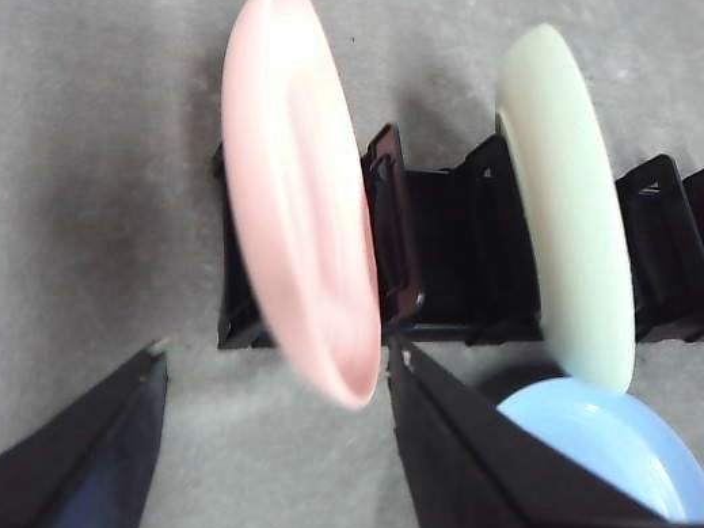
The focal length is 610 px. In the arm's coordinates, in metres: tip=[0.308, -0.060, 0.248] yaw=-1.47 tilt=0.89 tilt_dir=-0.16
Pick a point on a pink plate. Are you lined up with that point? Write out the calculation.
Pink plate: pixel (307, 202)
Spot straight below the gripper: (150, 469)
Offset right in the picture ≈ 0.061 m
Offset up in the picture ≈ 0.125 m
Picture right, in the arm's axes = (cos(yaw), sin(yaw)) = (cos(-1.47), sin(-1.47)) = (0.101, -0.995)
Picture up, in the arm's axes = (-sin(yaw), cos(yaw)) = (0.995, 0.101)
Move = offset right × picture right + offset up × picture up = 0.061 × (0.101, -0.995) + 0.125 × (0.995, 0.101) = (0.131, -0.048) m
Target = tip + move = (0.308, -0.060) + (0.131, -0.048) = (0.439, -0.108) m
Length of the move = √(0.131² + (-0.048)²) = 0.140 m
Lined up (within 0.02 m)? 0.140 ≥ 0.02, so no
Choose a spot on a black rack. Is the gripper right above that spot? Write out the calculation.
Black rack: pixel (455, 262)
Spot straight below the gripper: (150, 469)
Offset right in the picture ≈ 0.183 m
Offset up in the picture ≈ 0.127 m
Picture right, in the arm's axes = (cos(yaw), sin(yaw)) = (cos(-1.47), sin(-1.47)) = (0.101, -0.995)
Picture up, in the arm's axes = (-sin(yaw), cos(yaw)) = (0.995, 0.101)
Move = offset right × picture right + offset up × picture up = 0.183 × (0.101, -0.995) + 0.127 × (0.995, 0.101) = (0.145, -0.169) m
Target = tip + move = (0.308, -0.060) + (0.145, -0.169) = (0.453, -0.229) m
Length of the move = √(0.145² + (-0.169)²) = 0.223 m
Lined up (within 0.02 m)? 0.223 ≥ 0.02, so no
